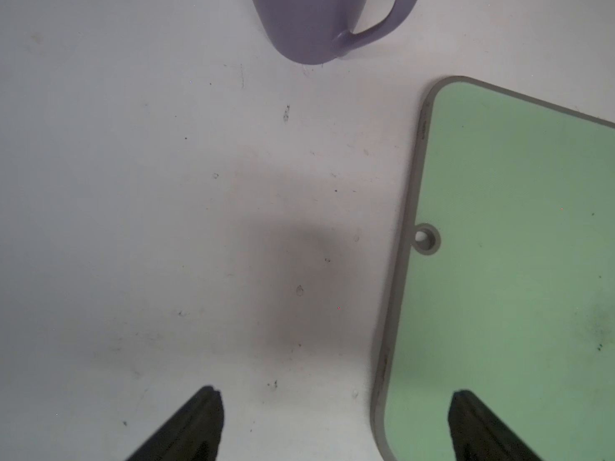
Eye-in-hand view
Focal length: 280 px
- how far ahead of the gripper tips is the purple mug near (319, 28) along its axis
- The purple mug near (319, 28) is 0.140m ahead.
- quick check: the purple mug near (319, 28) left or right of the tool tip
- Left for the purple mug near (319, 28).
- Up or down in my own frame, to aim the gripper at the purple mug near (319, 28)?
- Move up.
